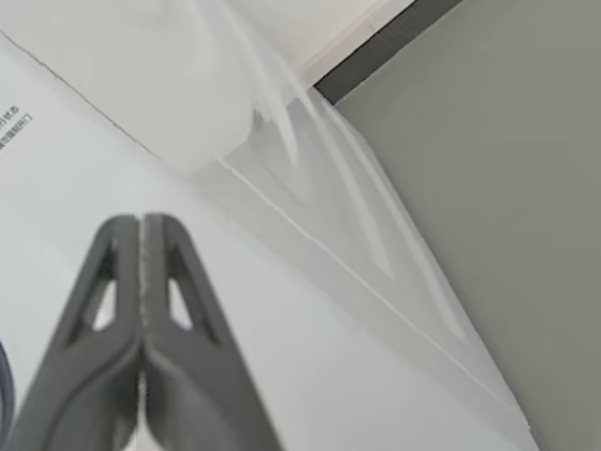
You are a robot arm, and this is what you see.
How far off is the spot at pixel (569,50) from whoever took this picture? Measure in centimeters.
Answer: roughly 81.8 cm
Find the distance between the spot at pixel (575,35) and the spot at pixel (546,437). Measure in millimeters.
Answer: roughly 431 mm
